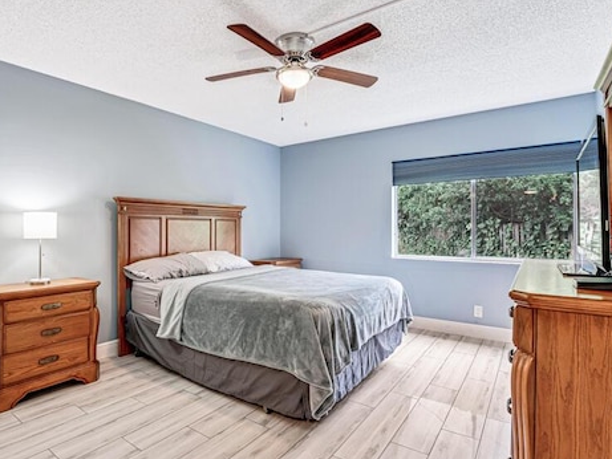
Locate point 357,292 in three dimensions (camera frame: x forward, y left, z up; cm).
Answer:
(290, -39, -49)

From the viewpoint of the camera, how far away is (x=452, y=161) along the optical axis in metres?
4.43

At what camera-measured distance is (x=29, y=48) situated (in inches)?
93.6

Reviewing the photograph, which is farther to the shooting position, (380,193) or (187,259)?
(380,193)

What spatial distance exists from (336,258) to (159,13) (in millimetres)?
3780

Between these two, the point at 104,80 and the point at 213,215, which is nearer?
the point at 104,80

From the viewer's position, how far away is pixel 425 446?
2164 mm

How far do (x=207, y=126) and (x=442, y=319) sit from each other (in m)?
3.67

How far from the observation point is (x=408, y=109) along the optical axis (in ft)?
13.2

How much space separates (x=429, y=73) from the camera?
311 centimetres

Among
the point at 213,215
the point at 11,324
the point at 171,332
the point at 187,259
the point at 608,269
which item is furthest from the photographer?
the point at 213,215

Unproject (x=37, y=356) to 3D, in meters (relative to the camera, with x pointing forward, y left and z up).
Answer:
(2.38, 1.92, -0.91)

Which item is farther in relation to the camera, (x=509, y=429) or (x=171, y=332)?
(x=171, y=332)

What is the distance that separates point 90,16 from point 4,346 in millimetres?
2209

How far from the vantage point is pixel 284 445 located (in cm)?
208

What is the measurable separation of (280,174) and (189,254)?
7.85ft

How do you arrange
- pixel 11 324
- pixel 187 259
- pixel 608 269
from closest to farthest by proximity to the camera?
1. pixel 608 269
2. pixel 11 324
3. pixel 187 259

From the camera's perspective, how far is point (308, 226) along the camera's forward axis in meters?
5.41

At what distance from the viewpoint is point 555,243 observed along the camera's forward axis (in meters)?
4.02

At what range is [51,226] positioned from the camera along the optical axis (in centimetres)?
256

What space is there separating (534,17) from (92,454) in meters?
3.63

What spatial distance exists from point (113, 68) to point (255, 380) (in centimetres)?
265

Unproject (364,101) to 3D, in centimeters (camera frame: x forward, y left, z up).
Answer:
(372, -57, 129)
